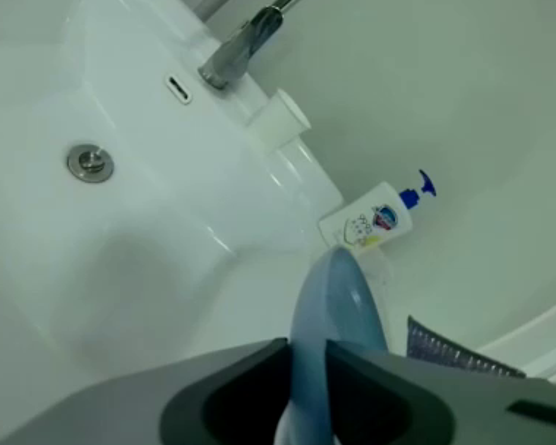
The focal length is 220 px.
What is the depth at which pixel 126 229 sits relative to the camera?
0.828 feet

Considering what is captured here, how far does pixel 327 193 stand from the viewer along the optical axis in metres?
0.393

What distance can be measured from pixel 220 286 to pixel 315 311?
22.5 centimetres

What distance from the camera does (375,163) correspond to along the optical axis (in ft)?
1.591

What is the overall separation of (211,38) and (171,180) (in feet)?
0.854

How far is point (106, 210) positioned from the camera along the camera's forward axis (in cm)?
24.3

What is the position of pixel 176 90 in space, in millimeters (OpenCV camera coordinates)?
(-142, -181, 271)

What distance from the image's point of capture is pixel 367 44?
38.3 cm

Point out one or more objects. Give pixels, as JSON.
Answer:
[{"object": "blue plate", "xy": [334, 303]}]

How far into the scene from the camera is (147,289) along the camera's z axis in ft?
0.782

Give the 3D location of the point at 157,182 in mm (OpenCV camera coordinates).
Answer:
(-176, -59, 304)

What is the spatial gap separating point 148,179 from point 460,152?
64.5cm

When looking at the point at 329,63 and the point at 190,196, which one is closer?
the point at 190,196

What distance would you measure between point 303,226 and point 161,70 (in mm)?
311

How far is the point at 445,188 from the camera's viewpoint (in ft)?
1.515

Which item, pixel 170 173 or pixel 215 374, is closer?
pixel 215 374

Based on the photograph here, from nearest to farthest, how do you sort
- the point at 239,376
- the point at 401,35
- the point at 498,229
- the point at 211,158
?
the point at 239,376, the point at 211,158, the point at 401,35, the point at 498,229

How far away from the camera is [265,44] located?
1.406 ft
